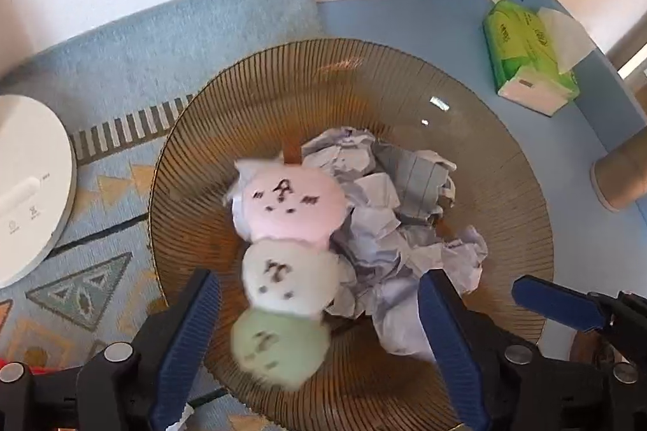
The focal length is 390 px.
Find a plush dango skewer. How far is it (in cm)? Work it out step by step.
Pixel: (288, 252)
Opposite edges: (242, 272), (339, 282)
Size in pixels = √((339 − 242)² + (282 − 272)²) = 98 px
Physical size ≈ 4.9 cm
Depth = focal length × physical size ÷ size in pixels = 390 × 4.9 ÷ 98 = 19.5 cm
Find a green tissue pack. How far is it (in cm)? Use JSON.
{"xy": [530, 48], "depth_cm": 38.1}
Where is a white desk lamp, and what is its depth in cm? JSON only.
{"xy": [0, 195], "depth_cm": 21.3}
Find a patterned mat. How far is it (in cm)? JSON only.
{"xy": [78, 303], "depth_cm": 21.6}
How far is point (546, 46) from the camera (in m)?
0.391
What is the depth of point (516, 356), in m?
0.073
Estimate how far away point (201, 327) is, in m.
0.098
